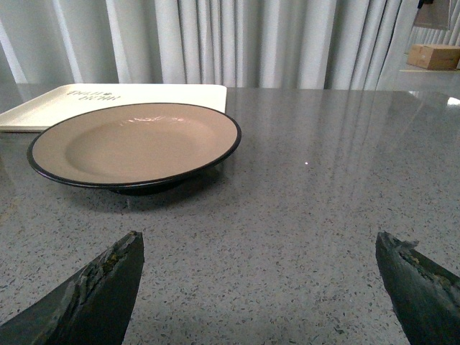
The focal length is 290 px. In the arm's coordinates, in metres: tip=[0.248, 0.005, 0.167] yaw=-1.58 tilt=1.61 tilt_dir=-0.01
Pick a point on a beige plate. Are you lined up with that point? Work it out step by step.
Beige plate: at (129, 147)
Where the gripper would land if lowered vertically: below the picture
Error right in the picture ≈ -0.137 m
Error up in the picture ≈ 0.252 m
Picture right, in the arm's axes = (cos(yaw), sin(yaw)) = (cos(-1.58), sin(-1.58)) = (-0.009, -1.000)
Picture up, in the arm's axes = (-sin(yaw), cos(yaw)) = (1.000, -0.009)
Move = error right × picture right + error up × picture up = -0.137 × (-0.009, -1.000) + 0.252 × (1.000, -0.009) = (0.253, 0.135) m
Goal = tip + move = (0.248, 0.005) + (0.253, 0.135) = (0.501, 0.140) m
Length of the move = √(0.253² + 0.135²) = 0.287 m
Lined up (within 0.02 m)? 0.287 ≥ 0.02, so no
